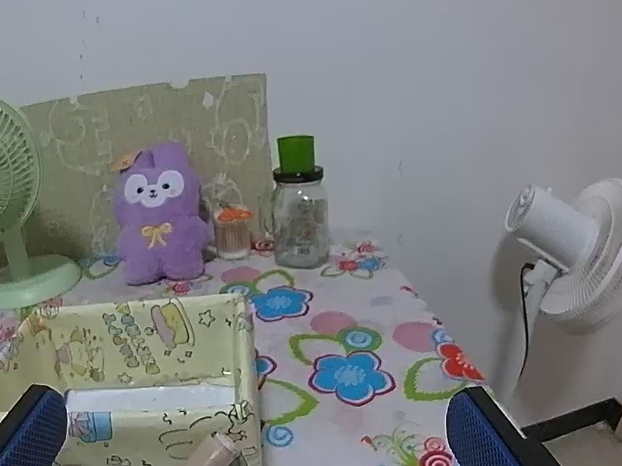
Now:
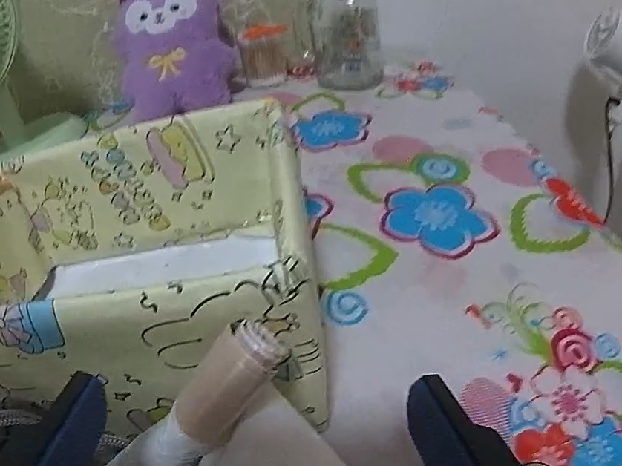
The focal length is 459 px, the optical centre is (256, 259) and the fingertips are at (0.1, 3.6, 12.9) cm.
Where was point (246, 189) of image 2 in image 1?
[215, 353]
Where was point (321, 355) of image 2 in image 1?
[260, 458]
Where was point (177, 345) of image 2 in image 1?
[178, 444]
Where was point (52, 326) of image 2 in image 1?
[106, 427]
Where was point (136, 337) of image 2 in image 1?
[155, 438]
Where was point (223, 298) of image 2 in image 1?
[207, 420]
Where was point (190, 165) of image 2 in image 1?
[179, 332]
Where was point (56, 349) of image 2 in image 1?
[103, 441]
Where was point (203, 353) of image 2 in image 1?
[193, 449]
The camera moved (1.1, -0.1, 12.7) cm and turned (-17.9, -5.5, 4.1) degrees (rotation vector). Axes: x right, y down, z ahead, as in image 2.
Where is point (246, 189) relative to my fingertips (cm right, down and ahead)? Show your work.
Match in image 1: (215, 353)
Lens distortion: too large to triangulate
Depth ≈ 27.2 cm
Right of the camera = (x - centre x) · depth / focal length = (246 - 256) · 27.2 / 459 = -0.6 cm
Down from the camera = (y - centre y) · depth / focal length = (189 - 259) · 27.2 / 459 = -4.1 cm
Offset = (right, down, depth) - fingertips = (-0.6, -4.1, 27.2) - (0.1, 3.6, 12.9) = (-0.7, -7.7, 14.3) cm
If I closed now, would that point be between the fingertips? no
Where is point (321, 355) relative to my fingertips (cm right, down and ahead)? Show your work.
Match in image 1: (260, 458)
Lens distortion: too large to triangulate
Depth ≈ 15.9 cm
Right of the camera = (x - centre x) · depth / focal length = (321 - 256) · 15.9 / 459 = 2.3 cm
Down from the camera = (y - centre y) · depth / focal length = (355 - 259) · 15.9 / 459 = 3.3 cm
Offset = (right, down, depth) - fingertips = (2.3, 3.3, 15.9) - (0.1, 3.6, 12.9) = (2.2, -0.3, 3.0) cm
If I closed now, would that point be between the fingertips? no
